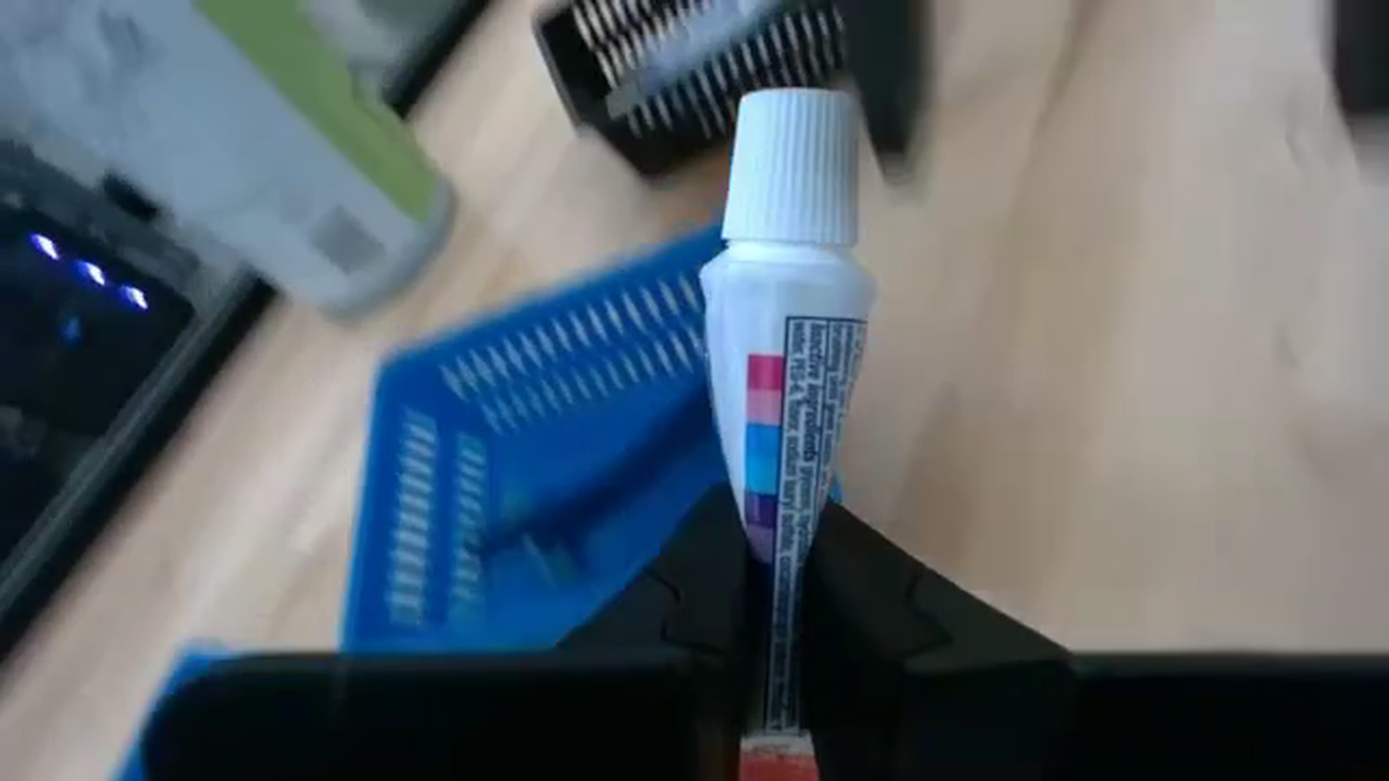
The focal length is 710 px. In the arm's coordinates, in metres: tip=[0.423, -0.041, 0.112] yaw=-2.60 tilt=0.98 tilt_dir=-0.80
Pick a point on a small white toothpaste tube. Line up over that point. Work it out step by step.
Small white toothpaste tube: pixel (788, 285)
Spot straight below the gripper: (765, 519)
Gap right in the picture ≈ 0.014 m
Gap up in the picture ≈ 0.011 m
Picture right, in the arm's axes = (cos(yaw), sin(yaw)) = (cos(-2.60), sin(-2.60)) = (-0.857, -0.516)
Picture up, in the arm's axes = (-sin(yaw), cos(yaw)) = (0.516, -0.857)
Move = gap right × picture right + gap up × picture up = 0.014 × (-0.857, -0.516) + 0.011 × (0.516, -0.857) = (-0.006, -0.017) m
Target = tip + move = (0.423, -0.041) + (-0.006, -0.017) = (0.417, -0.058) m
Length of the move = √((-0.006)² + (-0.017)²) = 0.018 m
Already lined up (within 0.02 m)? 0.018 < 0.02, so yes
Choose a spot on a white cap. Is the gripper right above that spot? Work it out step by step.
White cap: pixel (793, 183)
Spot straight below the gripper: (765, 519)
Gap right in the picture ≈ 0.016 m
Gap up in the picture ≈ 0.022 m
Picture right, in the arm's axes = (cos(yaw), sin(yaw)) = (cos(-2.60), sin(-2.60)) = (-0.857, -0.516)
Picture up, in the arm's axes = (-sin(yaw), cos(yaw)) = (0.516, -0.857)
Move = gap right × picture right + gap up × picture up = 0.016 × (-0.857, -0.516) + 0.022 × (0.516, -0.857) = (-0.002, -0.027) m
Target = tip + move = (0.423, -0.041) + (-0.002, -0.027) = (0.421, -0.068) m
Length of the move = √((-0.002)² + (-0.027)²) = 0.027 m
Lined up (within 0.02 m)? 0.027 ≥ 0.02, so no
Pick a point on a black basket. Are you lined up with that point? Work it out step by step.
Black basket: pixel (587, 57)
Spot straight below the gripper: (765, 519)
Gap right in the picture ≈ -0.098 m
Gap up in the picture ≈ 0.308 m
Picture right, in the arm's axes = (cos(yaw), sin(yaw)) = (cos(-2.60), sin(-2.60)) = (-0.857, -0.516)
Picture up, in the arm's axes = (-sin(yaw), cos(yaw)) = (0.516, -0.857)
Move = gap right × picture right + gap up × picture up = -0.098 × (-0.857, -0.516) + 0.308 × (0.516, -0.857) = (0.243, -0.213) m
Target = tip + move = (0.423, -0.041) + (0.243, -0.213) = (0.666, -0.254) m
Length of the move = √(0.243² + (-0.213)²) = 0.323 m
Lined up (within 0.02 m)? 0.323 ≥ 0.02, so no
